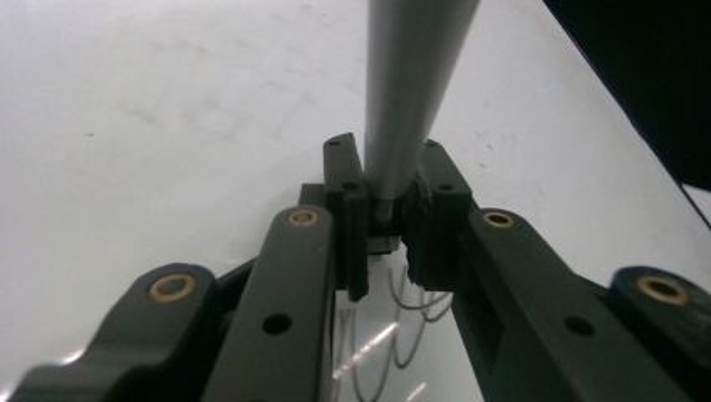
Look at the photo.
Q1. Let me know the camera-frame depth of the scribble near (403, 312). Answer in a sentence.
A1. The scribble near (403, 312) is at a depth of 11.6 centimeters.

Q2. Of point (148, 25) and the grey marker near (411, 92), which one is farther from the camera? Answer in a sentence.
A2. Between the grey marker near (411, 92) and point (148, 25), the greater distance from the camera belongs to point (148, 25).

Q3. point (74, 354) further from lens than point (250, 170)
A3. No.

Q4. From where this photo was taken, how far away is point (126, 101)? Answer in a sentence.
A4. The distance from the camera to point (126, 101) comes out to 10.3 centimeters.

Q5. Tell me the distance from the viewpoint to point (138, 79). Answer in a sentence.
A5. From the lens, point (138, 79) is about 10.6 centimeters away.

